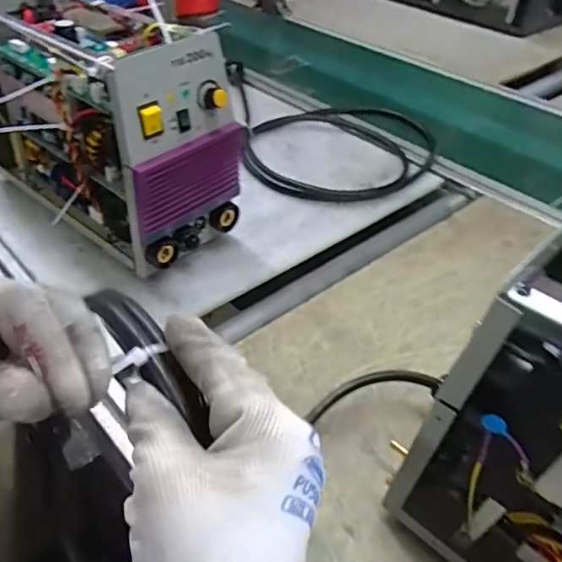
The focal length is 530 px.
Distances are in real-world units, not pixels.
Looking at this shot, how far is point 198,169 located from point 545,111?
73.8cm

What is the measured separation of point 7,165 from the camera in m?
0.74

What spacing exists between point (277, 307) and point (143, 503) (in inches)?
18.83

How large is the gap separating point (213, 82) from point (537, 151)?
68.8 centimetres

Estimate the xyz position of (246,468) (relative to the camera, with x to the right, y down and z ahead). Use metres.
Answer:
(-0.012, 0.063, 0.171)

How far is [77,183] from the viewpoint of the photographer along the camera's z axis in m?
0.61

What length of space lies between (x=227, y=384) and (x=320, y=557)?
0.27m

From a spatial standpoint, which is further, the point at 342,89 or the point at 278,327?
the point at 342,89

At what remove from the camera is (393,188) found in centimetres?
82.0

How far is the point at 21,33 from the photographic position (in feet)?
1.90

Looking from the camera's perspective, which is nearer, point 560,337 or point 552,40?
point 560,337

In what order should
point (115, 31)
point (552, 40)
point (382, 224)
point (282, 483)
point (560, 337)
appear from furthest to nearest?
point (552, 40), point (382, 224), point (115, 31), point (560, 337), point (282, 483)

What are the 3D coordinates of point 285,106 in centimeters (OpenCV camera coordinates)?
(0.0, -31.6, 102.5)

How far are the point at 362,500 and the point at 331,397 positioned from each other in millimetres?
93

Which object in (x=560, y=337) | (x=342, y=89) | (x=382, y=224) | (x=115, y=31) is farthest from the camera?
(x=342, y=89)

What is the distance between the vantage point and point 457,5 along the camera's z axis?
1.61 meters

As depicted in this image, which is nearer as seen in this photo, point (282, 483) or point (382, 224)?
point (282, 483)

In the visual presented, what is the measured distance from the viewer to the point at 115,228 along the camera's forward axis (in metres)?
0.66

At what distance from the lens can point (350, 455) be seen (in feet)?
1.54

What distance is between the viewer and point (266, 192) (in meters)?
0.80

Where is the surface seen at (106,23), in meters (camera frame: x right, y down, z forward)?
(-0.214, -0.306, 0.647)

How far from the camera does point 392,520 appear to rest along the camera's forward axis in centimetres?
42.6

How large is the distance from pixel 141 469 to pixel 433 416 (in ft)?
0.71
